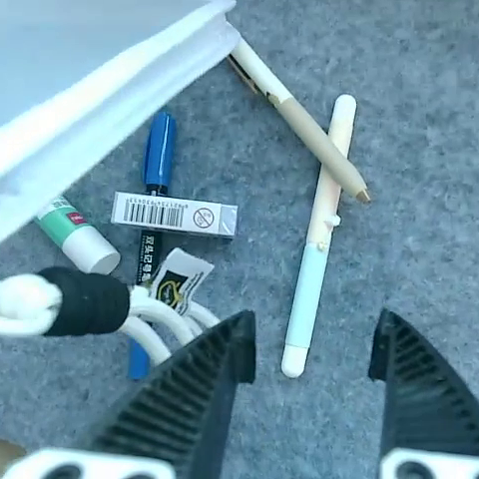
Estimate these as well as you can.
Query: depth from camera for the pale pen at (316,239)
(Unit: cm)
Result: about 22.4 cm
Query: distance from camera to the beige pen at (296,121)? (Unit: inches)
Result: about 8.8 in
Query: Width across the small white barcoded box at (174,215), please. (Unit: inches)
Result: about 0.6 in
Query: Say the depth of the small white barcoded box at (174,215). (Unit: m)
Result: about 0.221 m
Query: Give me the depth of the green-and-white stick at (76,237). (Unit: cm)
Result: about 23.6 cm
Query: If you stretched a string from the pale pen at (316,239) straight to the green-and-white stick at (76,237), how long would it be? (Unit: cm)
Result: about 12.6 cm
